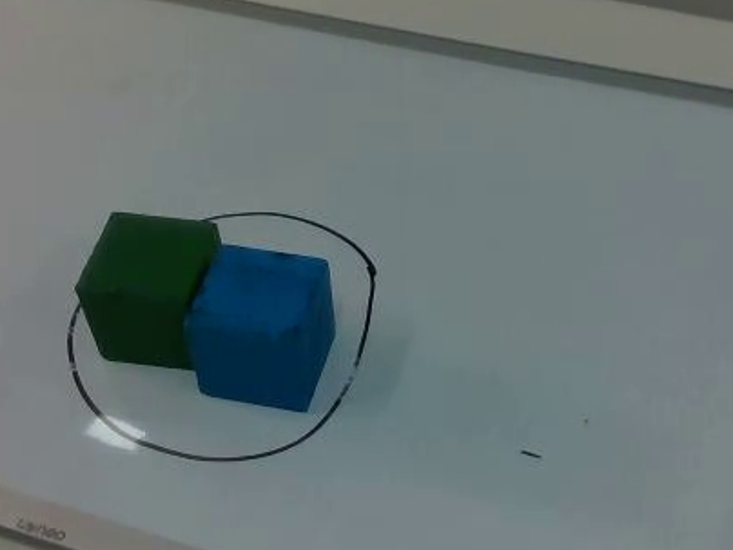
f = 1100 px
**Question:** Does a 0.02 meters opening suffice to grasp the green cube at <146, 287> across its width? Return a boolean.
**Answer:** false

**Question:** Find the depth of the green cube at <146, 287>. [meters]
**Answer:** 0.469

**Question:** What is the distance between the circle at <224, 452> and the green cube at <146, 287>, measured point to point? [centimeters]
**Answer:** 7.8

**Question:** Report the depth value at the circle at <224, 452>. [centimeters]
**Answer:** 47.4

